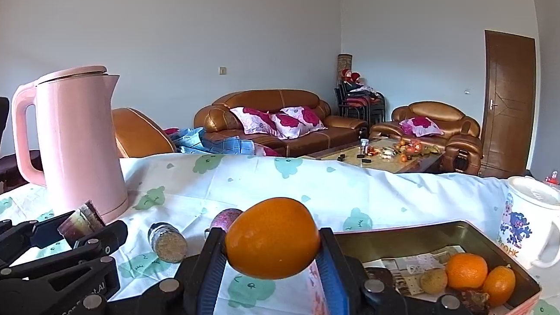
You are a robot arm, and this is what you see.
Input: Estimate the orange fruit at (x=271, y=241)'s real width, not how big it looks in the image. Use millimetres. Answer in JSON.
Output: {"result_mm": 38}
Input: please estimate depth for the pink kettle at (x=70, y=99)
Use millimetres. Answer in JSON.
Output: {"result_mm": 278}
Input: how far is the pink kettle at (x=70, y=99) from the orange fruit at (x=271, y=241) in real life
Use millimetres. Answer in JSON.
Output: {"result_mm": 346}
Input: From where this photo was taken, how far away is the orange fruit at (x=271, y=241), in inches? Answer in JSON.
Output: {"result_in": 3.9}
